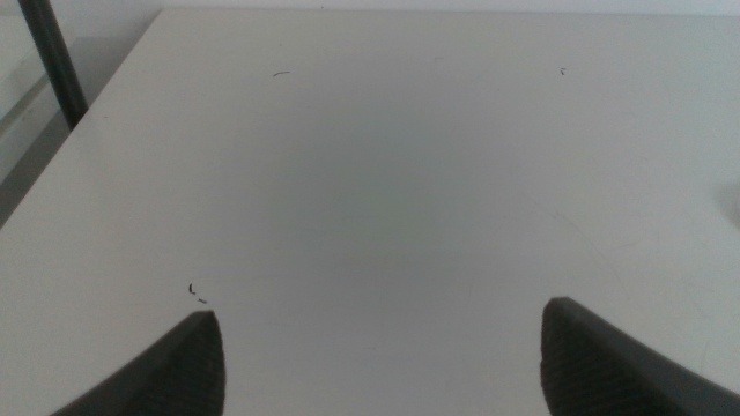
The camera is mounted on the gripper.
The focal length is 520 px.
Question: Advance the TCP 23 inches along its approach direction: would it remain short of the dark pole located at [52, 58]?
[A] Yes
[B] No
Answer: [B] No

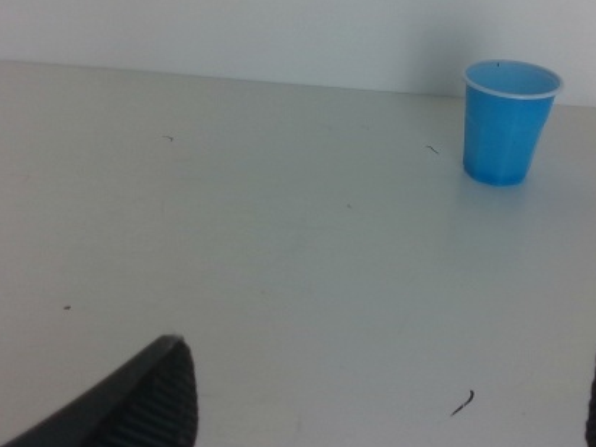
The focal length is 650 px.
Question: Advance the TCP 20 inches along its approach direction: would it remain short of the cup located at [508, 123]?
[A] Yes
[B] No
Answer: [B] No

